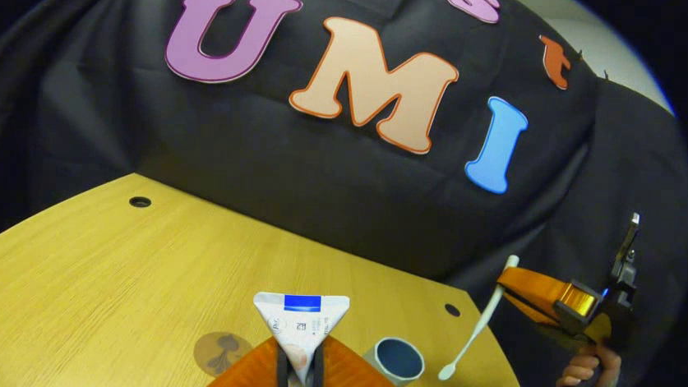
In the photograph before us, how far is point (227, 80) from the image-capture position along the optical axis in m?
0.48

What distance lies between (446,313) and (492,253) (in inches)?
10.22

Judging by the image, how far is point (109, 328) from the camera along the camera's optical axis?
182 mm

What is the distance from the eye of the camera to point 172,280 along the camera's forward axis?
0.32m

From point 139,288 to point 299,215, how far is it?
0.40m

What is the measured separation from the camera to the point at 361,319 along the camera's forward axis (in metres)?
0.43

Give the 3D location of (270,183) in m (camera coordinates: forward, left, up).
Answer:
(0.581, 0.165, 0.028)

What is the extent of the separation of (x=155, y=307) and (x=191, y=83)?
1.729ft

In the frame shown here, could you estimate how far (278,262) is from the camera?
505 mm

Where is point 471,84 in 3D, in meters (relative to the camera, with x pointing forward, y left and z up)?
(0.539, -0.317, 0.311)

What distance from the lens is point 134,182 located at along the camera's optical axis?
53.1 cm

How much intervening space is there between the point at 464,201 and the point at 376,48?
0.46 m

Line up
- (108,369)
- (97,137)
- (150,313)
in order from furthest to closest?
(97,137) → (150,313) → (108,369)

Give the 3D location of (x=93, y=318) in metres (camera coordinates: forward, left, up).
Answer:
(0.177, 0.312, -0.166)

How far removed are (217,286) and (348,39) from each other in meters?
0.61

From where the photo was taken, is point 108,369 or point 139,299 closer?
point 108,369

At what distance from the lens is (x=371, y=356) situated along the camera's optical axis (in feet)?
0.79

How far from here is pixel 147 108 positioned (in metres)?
0.48

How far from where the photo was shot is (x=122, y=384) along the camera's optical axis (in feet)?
0.41

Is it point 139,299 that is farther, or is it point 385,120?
point 385,120

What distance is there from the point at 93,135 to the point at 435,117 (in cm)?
84.4

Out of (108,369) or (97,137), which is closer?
(108,369)

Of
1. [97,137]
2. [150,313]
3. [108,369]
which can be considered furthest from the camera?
[97,137]
